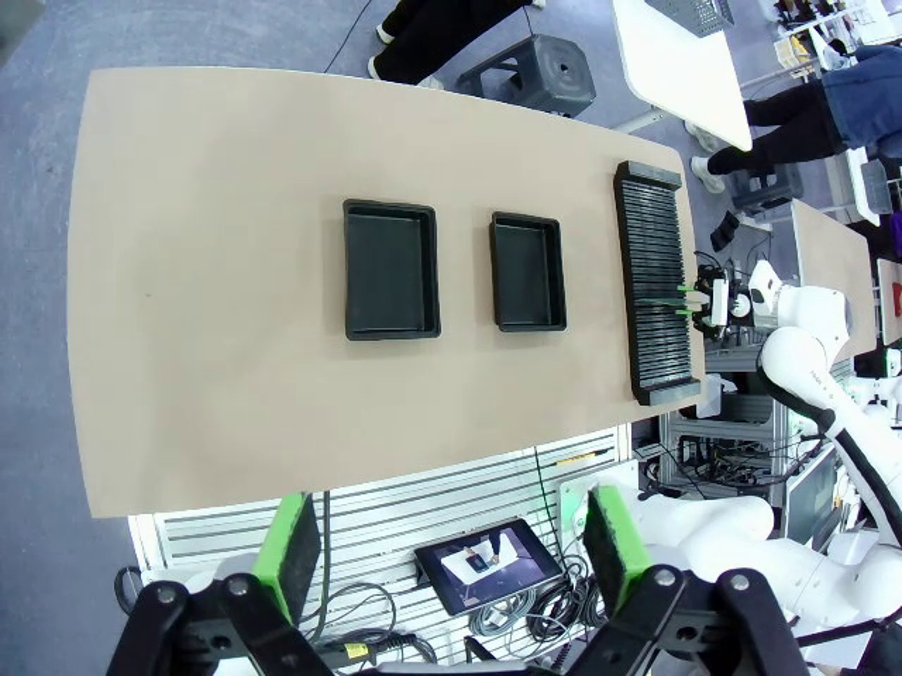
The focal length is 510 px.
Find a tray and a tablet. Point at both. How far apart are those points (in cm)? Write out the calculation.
Tray: at (389, 238), depth ≈ 71.5 cm
Tablet: at (477, 569), depth ≈ 85.1 cm
Gap in the image plane ≈ 57.1 cm
Depth gap = 85.1 - 71.5 = 13.6 cm
Total distance = √(gap in the image plane² + depth gap²) = √(57.1² + 13.6²) = 58.7 cm
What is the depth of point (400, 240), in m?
0.72
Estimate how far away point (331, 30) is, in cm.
153.2
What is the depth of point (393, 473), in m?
0.71
